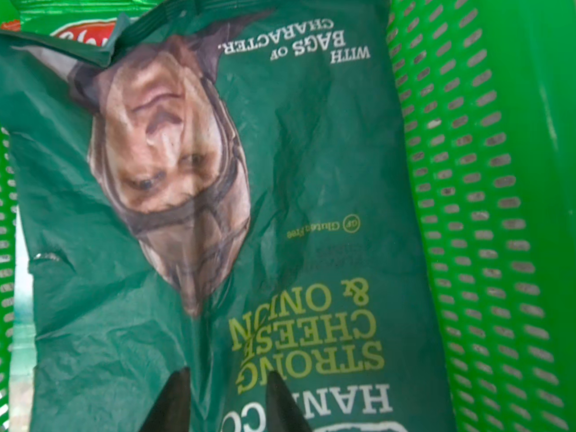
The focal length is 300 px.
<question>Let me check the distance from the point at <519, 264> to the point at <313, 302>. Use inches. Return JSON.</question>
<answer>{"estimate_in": 2.9}</answer>
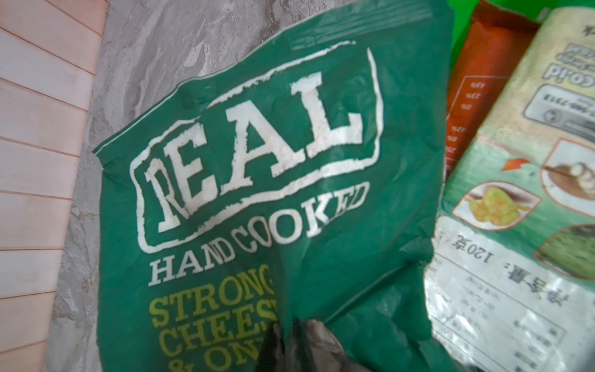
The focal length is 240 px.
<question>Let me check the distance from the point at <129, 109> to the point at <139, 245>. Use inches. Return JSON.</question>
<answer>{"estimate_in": 11.1}</answer>
